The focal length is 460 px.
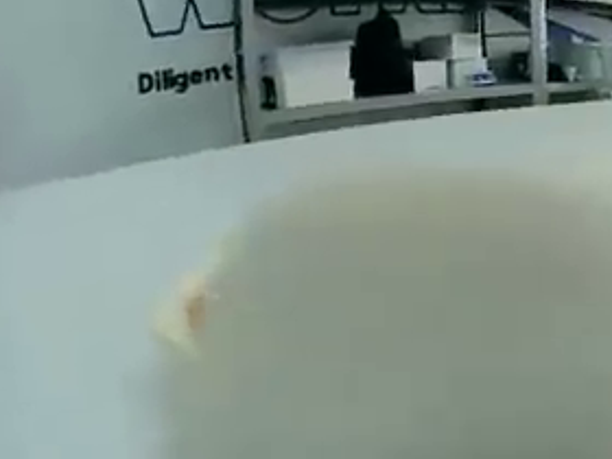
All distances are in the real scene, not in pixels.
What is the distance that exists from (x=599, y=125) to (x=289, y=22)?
1980 millimetres

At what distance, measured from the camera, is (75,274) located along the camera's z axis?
369mm

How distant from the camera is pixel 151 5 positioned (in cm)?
211.7

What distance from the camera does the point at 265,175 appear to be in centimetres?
60.2

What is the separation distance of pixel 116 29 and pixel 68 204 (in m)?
1.873

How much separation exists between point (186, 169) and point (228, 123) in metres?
1.776

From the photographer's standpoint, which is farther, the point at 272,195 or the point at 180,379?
the point at 272,195

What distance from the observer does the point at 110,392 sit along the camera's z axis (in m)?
0.212

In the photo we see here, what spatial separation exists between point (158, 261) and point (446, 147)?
438 millimetres

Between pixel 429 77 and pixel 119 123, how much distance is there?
5.454 ft

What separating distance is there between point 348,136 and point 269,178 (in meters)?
0.277

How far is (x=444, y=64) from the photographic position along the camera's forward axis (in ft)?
7.371

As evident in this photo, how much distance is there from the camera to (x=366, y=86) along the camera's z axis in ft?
7.476

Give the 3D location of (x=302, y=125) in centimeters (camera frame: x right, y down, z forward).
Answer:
(-2.9, -53.9, 240.5)

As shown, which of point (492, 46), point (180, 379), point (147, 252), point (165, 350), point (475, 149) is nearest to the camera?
point (180, 379)

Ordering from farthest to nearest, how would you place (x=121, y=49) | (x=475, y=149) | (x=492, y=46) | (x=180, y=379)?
(x=492, y=46), (x=121, y=49), (x=475, y=149), (x=180, y=379)

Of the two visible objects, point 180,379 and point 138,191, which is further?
point 138,191

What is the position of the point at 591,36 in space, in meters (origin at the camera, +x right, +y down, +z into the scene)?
(2.040, -1.463, 2.725)

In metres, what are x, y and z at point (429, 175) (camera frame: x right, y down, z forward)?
(0.135, -0.059, 0.491)

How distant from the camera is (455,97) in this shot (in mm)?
2009

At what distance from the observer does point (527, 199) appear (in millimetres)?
370

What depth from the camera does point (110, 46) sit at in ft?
6.944

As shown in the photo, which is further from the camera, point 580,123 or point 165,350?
point 580,123
